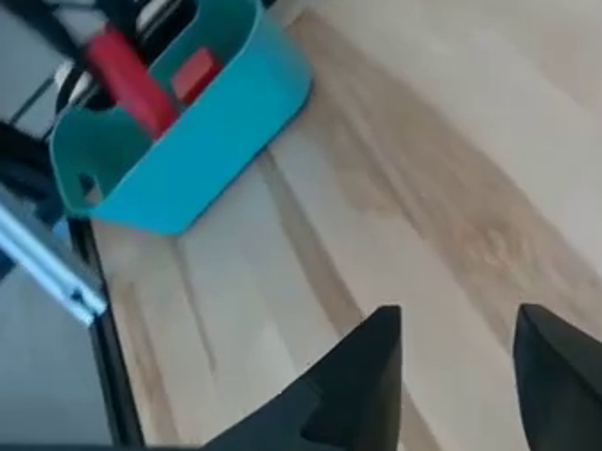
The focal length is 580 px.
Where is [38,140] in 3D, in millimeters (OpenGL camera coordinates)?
(-174, 57, -429)

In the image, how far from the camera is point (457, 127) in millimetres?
272

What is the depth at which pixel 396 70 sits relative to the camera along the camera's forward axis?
0.31m

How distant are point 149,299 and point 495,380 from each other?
222mm

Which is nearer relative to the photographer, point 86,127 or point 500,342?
point 500,342

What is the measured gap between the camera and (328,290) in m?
0.28

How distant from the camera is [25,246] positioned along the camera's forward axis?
0.39 meters

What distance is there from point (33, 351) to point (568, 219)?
210.8 cm

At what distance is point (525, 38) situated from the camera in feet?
0.87

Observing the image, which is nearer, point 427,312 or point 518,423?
point 518,423

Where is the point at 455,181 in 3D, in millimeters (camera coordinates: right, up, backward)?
(72, 20, -261)

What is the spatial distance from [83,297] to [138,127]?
116mm

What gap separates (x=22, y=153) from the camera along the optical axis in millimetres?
422

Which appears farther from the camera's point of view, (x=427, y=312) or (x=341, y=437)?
(x=427, y=312)

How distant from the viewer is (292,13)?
1.281 feet

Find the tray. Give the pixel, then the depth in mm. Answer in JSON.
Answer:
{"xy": [192, 106], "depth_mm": 306}

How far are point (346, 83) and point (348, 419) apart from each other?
0.29m

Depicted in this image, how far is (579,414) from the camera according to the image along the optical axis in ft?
0.22
